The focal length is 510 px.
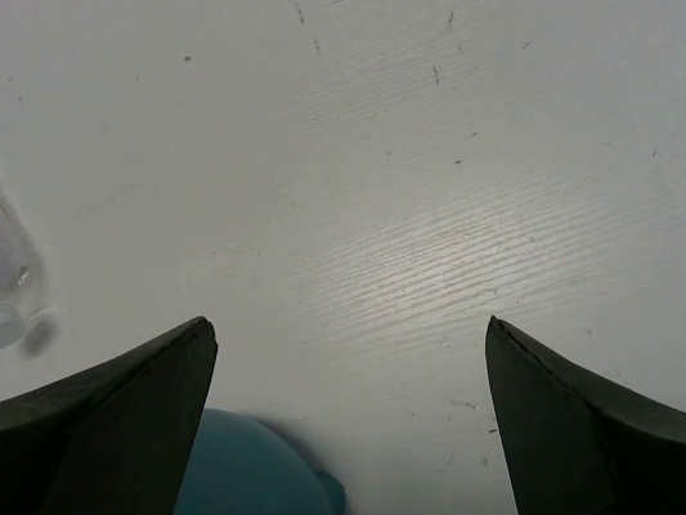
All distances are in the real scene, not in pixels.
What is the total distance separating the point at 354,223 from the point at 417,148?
69 millimetres

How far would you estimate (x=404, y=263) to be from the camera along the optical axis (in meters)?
0.345

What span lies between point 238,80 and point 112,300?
0.215 metres

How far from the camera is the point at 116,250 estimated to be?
448 mm

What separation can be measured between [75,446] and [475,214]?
289 millimetres

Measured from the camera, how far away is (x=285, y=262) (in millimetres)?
381

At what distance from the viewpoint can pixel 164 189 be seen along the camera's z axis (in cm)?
43.8

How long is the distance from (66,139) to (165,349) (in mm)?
460

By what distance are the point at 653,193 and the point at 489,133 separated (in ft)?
0.356

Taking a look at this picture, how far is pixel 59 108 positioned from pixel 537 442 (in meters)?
0.545

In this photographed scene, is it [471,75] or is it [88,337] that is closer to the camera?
[471,75]

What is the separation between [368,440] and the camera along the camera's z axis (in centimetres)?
33.3

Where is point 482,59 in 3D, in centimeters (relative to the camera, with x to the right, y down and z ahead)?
(9.7, -13.8, 34.9)

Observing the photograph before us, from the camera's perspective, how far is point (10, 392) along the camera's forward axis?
468 mm

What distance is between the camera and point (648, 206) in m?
0.292

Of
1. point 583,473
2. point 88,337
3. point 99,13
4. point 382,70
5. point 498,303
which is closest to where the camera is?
point 583,473

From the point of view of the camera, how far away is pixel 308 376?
1.176 ft

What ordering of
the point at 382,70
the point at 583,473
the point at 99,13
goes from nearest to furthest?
1. the point at 583,473
2. the point at 382,70
3. the point at 99,13

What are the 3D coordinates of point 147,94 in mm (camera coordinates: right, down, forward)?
(-175, -146, 465)

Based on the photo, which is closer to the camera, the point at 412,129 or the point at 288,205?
the point at 412,129

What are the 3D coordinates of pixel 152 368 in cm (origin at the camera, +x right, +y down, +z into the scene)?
(-4.0, 2.4, 10.8)

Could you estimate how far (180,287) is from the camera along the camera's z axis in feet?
1.360

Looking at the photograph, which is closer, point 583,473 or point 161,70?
point 583,473
